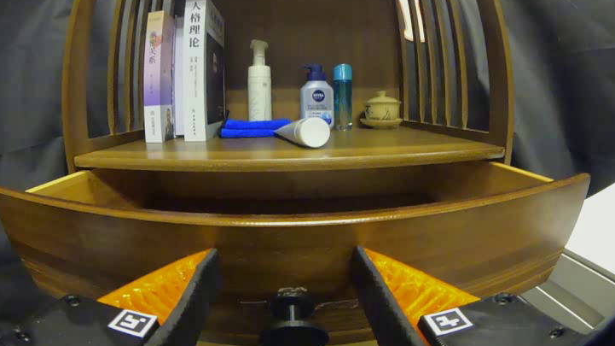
[request] I need to know if the small lidded ceramic cup is closer than 300 mm to the camera. Reply YES or NO.
[reply] NO.
[request] Now find how far the white pump bottle at pixel (x=259, y=91) is from the spot at pixel (x=219, y=126).
[reply] 99 mm.
[request] Report the depth value at the blue-capped pump bottle.
[reply] 479 mm.
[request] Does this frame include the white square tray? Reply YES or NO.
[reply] NO.
[request] What's the range from the camera to the folded blue cloth?
[reply] 429 mm.
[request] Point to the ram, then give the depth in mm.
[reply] No ram visible.
